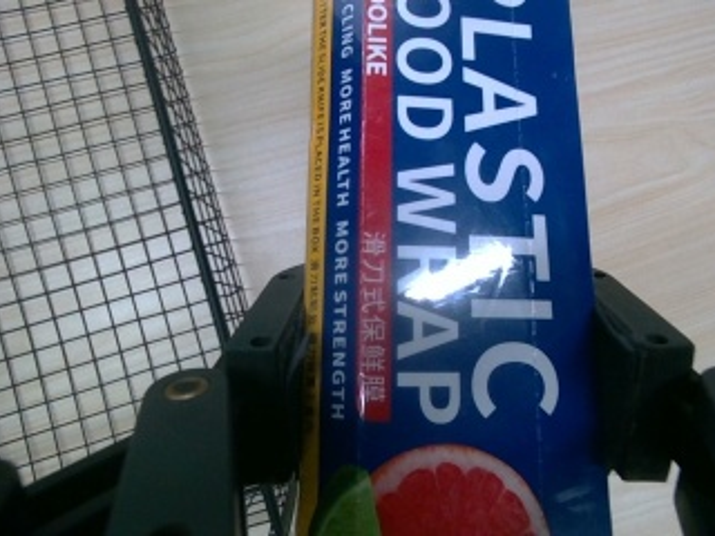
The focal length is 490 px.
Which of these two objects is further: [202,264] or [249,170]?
[249,170]

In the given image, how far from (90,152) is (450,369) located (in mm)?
249

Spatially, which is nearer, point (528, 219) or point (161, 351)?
point (528, 219)

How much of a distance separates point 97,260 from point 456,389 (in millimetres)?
235

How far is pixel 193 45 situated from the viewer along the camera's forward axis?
26.2 cm

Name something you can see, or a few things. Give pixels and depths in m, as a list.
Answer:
- box (454, 269): 0.073 m
- basket (61, 224): 0.253 m

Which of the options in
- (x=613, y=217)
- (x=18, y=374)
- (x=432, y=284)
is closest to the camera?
(x=432, y=284)

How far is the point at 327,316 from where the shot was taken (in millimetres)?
75

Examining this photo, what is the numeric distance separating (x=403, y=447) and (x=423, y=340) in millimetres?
15

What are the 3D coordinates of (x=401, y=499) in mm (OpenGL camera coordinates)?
(6, -32, -67)

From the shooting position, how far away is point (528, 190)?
3.05 inches

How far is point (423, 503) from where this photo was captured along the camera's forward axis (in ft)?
0.220

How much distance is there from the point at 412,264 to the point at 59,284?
237 mm

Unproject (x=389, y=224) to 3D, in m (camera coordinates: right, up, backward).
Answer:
(0.005, 0.007, -0.074)

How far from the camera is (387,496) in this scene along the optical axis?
0.220 ft

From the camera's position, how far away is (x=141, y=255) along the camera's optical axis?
0.255 metres

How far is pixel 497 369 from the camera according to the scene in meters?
0.071

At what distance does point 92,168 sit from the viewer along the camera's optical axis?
256 mm
